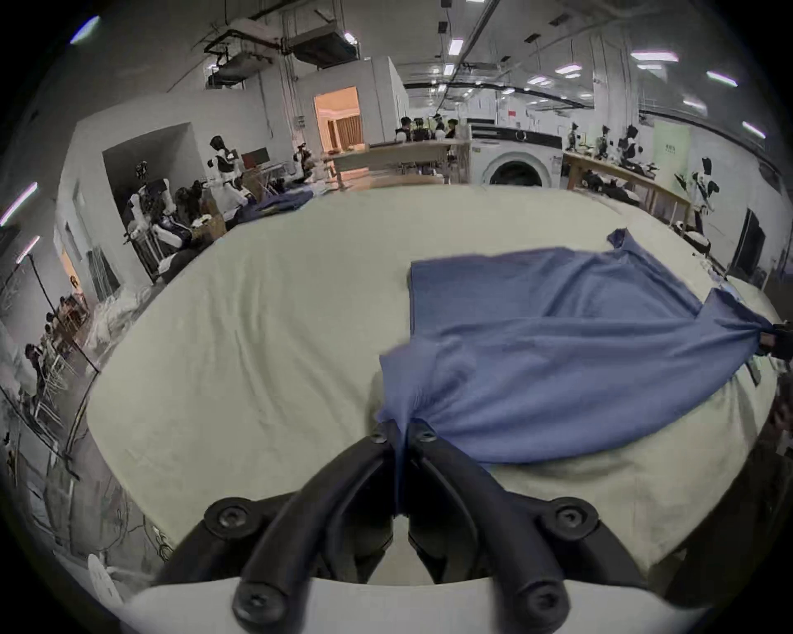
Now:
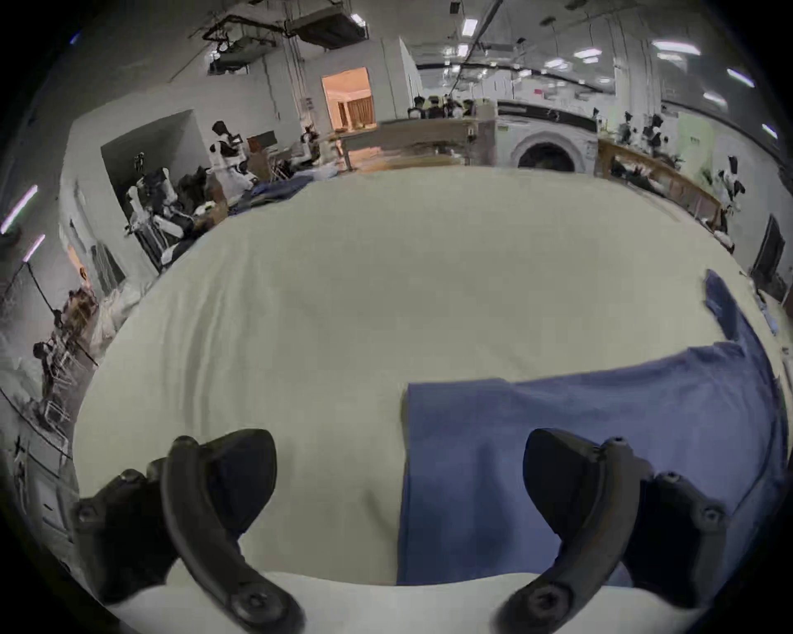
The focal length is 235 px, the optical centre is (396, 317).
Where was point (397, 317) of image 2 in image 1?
[386, 271]
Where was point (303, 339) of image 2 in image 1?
[329, 284]
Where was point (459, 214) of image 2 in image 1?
[428, 219]
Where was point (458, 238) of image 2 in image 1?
[425, 233]
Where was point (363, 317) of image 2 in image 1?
[366, 272]
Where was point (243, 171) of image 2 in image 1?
[238, 186]
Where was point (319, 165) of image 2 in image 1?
[310, 183]
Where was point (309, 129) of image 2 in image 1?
[301, 148]
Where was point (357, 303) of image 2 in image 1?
[361, 266]
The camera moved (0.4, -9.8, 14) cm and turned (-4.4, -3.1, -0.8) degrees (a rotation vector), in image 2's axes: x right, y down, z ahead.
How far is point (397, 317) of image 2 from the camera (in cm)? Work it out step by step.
Same point in image 1: (386, 271)
Lens distortion: small
Without the rotation = (386, 271) rotated by (4.4, 3.1, 0.8) degrees = (399, 252)
Parallax in y = 252 - 317 = -65 px
Pixels from centre = 252 - 317 = -65 px
Depth = (focal length * move down - pixels from centre * move ahead) / parallax = (235 * (-9.8) - (-65) * 14) / (-65) = (-2303 - (-910)) / (-65) = -1393 / (-65) = 21.4 cm
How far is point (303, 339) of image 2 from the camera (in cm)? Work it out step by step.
Same point in image 1: (329, 284)
Lens distortion: small
Without the rotation = (329, 284) rotated by (4.4, 3.1, 0.8) degrees = (342, 265)
Parallax in y = 265 - 339 = -74 px
Pixels from centre = 265 - 317 = -52 px
Depth = (focal length * move down - pixels from centre * move ahead) / parallax = (235 * (-9.8) - (-52) * 14) / (-74) = (-2303 - (-728)) / (-74) = -1575 / (-74) = 21.3 cm
